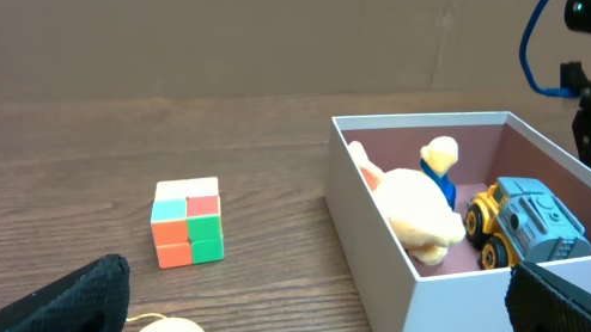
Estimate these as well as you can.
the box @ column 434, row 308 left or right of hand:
Right.
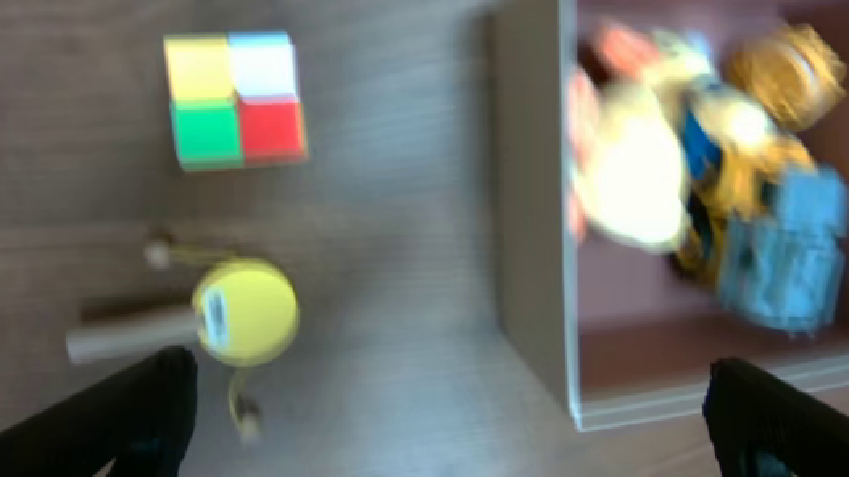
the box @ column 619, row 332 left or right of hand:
Right.
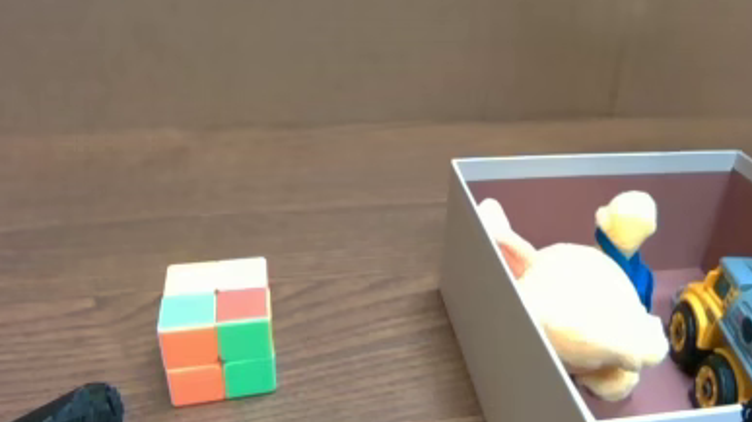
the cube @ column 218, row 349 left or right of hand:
Left.
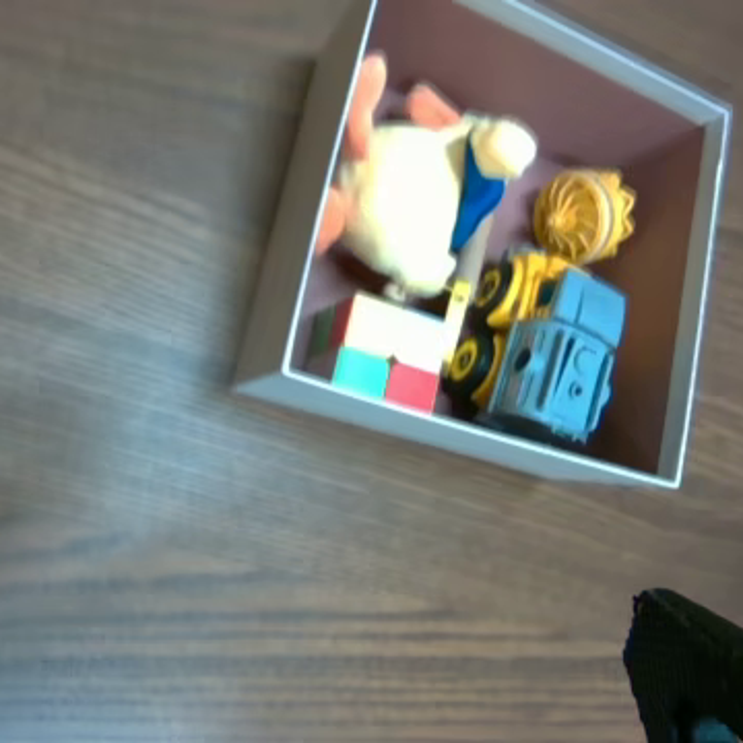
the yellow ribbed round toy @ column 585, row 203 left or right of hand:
Right.
